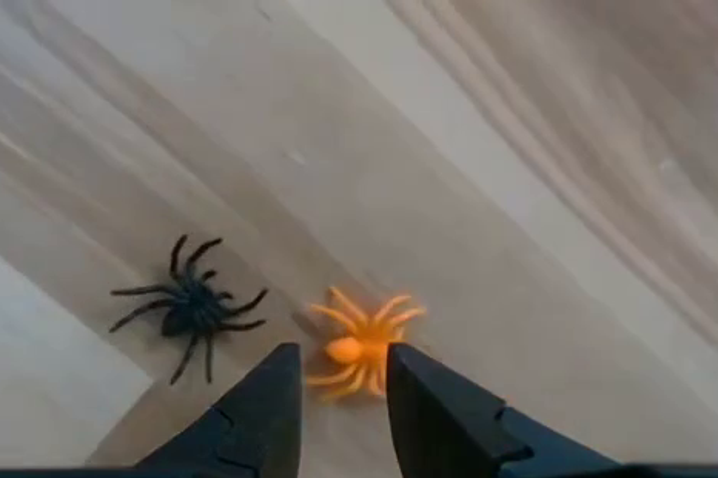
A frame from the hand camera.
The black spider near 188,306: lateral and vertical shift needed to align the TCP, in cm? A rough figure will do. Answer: left 4, up 1
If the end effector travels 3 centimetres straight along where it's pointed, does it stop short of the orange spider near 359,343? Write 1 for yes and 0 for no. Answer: 0
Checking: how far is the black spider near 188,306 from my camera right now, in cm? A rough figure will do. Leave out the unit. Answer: 12
